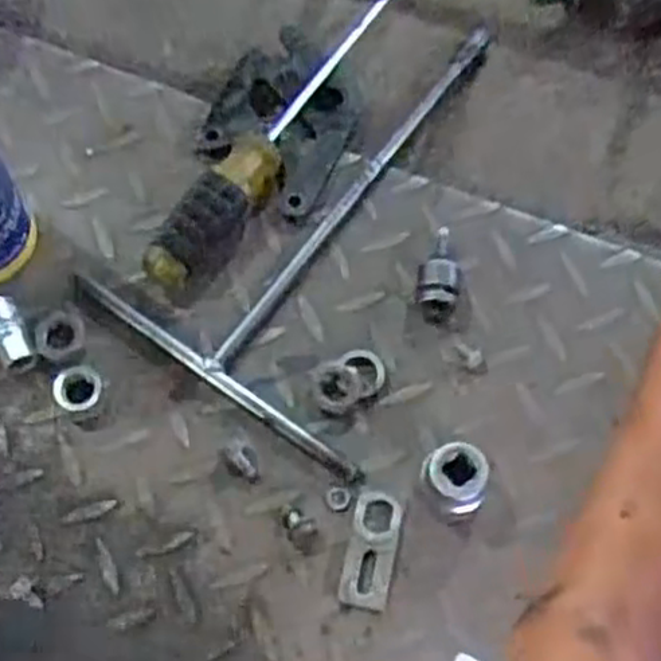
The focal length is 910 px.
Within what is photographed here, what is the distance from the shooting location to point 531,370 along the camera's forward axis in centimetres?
51.0

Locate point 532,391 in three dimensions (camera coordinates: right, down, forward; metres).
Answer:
(0.113, 0.034, 0.505)

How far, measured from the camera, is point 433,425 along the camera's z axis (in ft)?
1.628

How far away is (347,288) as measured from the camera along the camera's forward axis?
52.9 centimetres

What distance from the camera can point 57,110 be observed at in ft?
1.896

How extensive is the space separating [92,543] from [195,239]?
0.578ft

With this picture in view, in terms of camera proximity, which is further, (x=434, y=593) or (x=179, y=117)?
(x=179, y=117)

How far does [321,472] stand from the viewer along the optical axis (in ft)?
1.591

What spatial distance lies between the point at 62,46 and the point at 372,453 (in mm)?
336

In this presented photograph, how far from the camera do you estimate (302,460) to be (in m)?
0.487

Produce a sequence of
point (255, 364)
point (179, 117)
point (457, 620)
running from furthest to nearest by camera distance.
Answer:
1. point (179, 117)
2. point (255, 364)
3. point (457, 620)

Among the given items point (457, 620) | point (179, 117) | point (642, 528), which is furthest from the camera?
point (179, 117)

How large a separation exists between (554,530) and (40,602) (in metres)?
0.270

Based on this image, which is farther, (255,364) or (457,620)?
(255,364)

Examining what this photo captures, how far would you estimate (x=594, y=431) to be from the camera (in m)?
0.495

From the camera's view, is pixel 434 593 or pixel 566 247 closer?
pixel 434 593

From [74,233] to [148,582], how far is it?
8.34 inches

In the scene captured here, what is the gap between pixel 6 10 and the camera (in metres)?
0.609

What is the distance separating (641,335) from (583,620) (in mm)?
270

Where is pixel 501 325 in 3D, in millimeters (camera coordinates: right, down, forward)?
(97, -2, 516)

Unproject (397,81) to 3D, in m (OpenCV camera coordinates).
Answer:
(0.043, -0.158, 0.593)

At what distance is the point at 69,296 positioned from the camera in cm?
51.1

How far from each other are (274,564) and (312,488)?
0.045m
